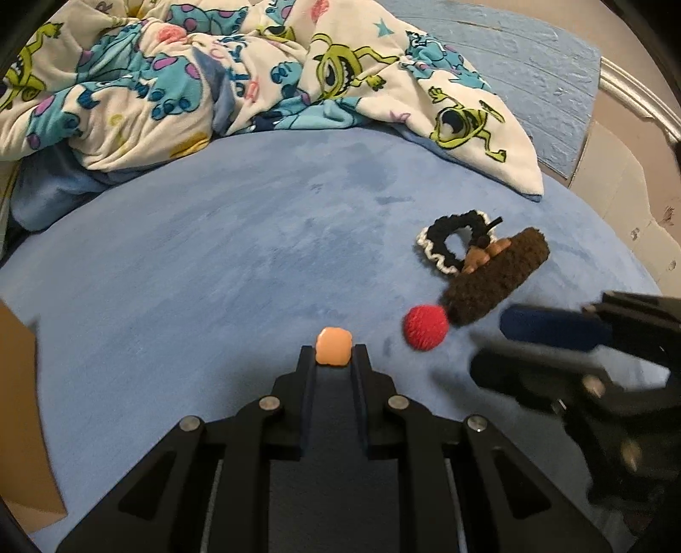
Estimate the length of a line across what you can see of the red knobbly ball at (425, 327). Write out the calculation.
Actual span ≈ 2.5 cm
Edges: (425, 304), (425, 351)
Span in pixels = 351 - 304 = 47 px
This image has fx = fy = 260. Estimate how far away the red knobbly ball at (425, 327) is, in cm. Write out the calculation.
Distance = focal length × actual span / span in pixels = 260 × 2.5 / 47 = 13.8 cm
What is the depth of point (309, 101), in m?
0.392
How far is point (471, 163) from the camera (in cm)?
27.8
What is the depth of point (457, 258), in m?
0.168
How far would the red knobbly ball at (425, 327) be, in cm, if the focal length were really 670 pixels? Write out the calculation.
Distance = focal length × actual span / span in pixels = 670 × 2.5 / 47 = 35.6 cm
